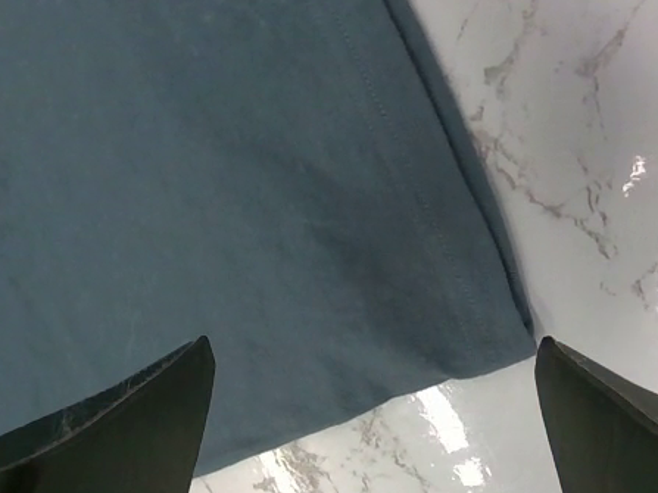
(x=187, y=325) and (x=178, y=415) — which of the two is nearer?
(x=178, y=415)

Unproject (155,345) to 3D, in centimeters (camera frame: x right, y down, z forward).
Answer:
(-7.1, 4.1, 24.1)

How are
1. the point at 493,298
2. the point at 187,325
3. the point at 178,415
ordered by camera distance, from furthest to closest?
the point at 187,325 > the point at 493,298 > the point at 178,415

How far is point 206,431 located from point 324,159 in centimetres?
12.4

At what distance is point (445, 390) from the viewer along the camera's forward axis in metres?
0.196

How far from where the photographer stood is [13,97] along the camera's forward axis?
0.245m

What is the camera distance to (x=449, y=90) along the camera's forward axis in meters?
0.178

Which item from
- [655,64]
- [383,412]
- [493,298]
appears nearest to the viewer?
[655,64]

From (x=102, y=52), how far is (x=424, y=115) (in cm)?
12.6

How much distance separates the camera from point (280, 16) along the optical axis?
0.195m

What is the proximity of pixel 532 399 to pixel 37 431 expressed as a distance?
5.79 inches

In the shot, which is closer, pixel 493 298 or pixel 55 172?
pixel 493 298

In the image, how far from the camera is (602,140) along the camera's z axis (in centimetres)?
16.3

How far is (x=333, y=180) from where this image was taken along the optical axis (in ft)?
0.649

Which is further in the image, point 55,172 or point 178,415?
point 55,172

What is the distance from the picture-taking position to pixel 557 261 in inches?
6.84

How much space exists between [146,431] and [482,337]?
114 millimetres

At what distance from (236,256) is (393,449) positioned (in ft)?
0.302

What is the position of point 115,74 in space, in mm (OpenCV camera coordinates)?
(-79, -64, 224)

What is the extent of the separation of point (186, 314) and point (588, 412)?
164 mm

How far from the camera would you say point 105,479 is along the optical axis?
0.093 m

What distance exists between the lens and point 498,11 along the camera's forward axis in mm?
169

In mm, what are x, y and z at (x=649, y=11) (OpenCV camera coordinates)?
(88, -65, 153)
